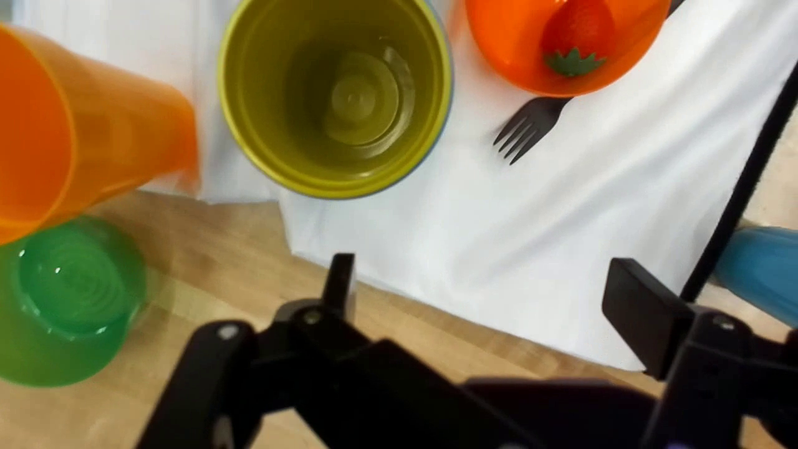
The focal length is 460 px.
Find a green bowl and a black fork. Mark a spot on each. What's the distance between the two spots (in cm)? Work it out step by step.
Green bowl: pixel (63, 312), depth ~ 33.6 cm
Black fork: pixel (530, 127), depth ~ 32.1 cm
Difference across the image ~ 36.4 cm
Depth difference = 33.6 - 32.1 = 1.5 cm
Total distance = sqrt(difference across the image**2 + depth difference**2) = sqrt(36.4**2 + 1.5**2) = 36.4 cm
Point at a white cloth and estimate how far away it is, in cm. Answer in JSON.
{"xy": [499, 231], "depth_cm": 33.6}
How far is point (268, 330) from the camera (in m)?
0.117
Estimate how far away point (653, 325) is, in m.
0.131
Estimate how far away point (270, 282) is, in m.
0.341
